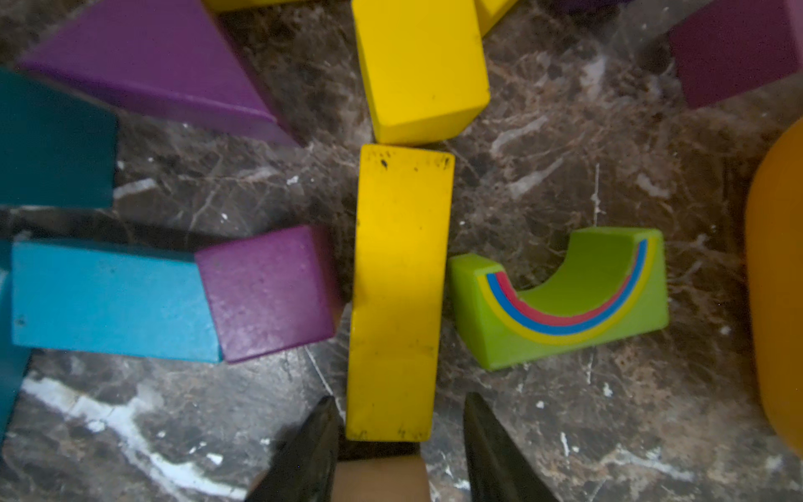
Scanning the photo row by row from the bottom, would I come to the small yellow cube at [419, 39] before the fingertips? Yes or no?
No.
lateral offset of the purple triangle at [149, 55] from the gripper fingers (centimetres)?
Best guess: 5.8 cm to the left.
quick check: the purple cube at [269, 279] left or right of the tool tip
From what I can see, left.
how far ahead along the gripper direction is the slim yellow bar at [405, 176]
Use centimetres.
About 2.4 cm, forward only.
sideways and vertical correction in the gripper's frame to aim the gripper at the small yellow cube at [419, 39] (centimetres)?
You'd move 0.4 cm to the right and 10.0 cm up.
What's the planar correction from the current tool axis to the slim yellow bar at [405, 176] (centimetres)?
To center the slim yellow bar at [405, 176] on the tool axis, the gripper moves 0.1 cm to the right and 6.8 cm up.
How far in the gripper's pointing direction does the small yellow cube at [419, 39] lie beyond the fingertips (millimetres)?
Roughly 21 mm.
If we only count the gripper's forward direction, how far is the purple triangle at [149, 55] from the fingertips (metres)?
Around 0.013 m forward.
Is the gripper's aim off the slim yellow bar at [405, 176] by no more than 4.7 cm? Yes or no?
no
